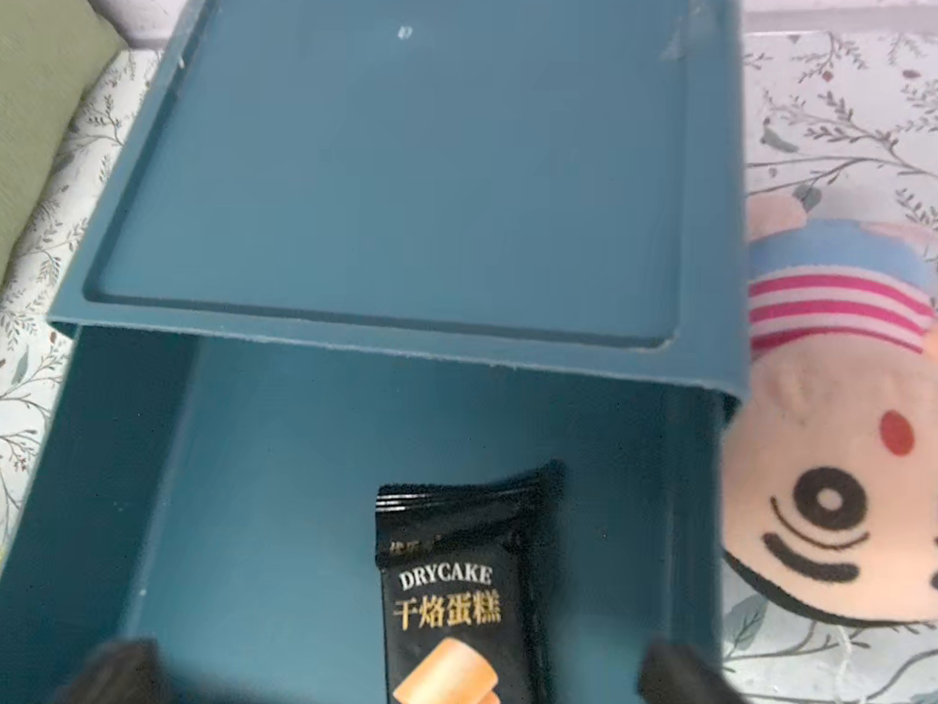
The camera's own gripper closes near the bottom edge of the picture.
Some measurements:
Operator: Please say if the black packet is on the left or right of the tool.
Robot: right
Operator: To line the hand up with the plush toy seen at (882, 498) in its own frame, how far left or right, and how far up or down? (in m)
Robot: right by 0.172 meters, down by 0.059 meters
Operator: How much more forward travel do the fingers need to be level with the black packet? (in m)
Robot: 0.065 meters
